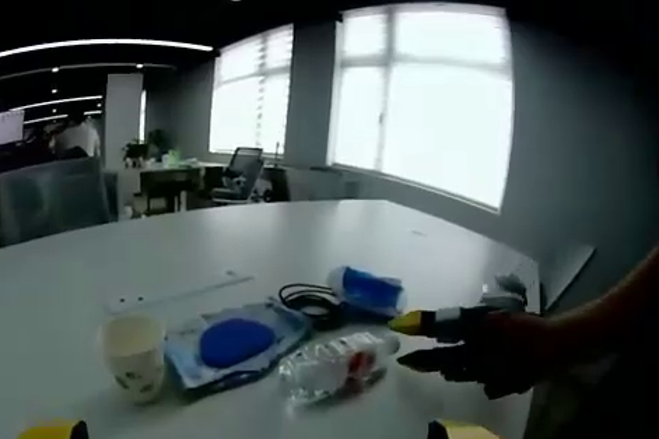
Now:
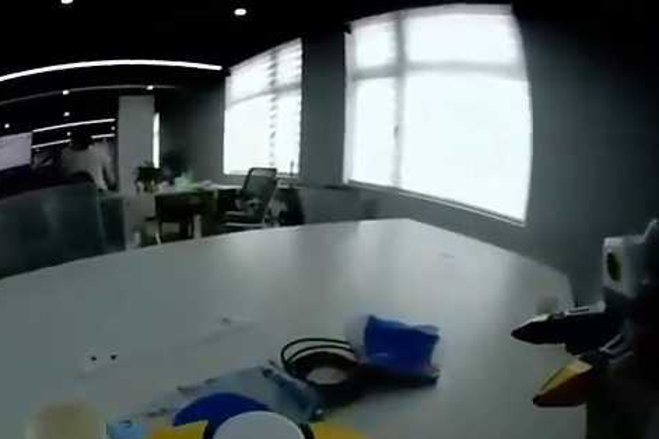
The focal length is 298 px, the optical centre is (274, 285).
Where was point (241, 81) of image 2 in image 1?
[230, 63]
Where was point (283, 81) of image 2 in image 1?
[272, 65]
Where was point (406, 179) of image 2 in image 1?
[387, 164]
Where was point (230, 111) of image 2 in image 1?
[218, 91]
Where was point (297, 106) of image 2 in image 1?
[285, 90]
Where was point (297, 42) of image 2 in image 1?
[288, 28]
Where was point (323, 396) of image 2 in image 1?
[313, 323]
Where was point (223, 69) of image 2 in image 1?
[213, 50]
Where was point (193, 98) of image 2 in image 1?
[182, 77]
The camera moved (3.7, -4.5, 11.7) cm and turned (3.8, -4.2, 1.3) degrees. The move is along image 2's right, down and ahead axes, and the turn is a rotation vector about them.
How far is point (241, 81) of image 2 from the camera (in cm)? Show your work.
Same point in image 1: (230, 63)
Lens distortion: too large to triangulate
Depth by eye ≈ 385.5 cm
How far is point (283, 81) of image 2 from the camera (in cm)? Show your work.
Same point in image 1: (272, 65)
Lens distortion: too large to triangulate
Depth by eye ≈ 315.5 cm
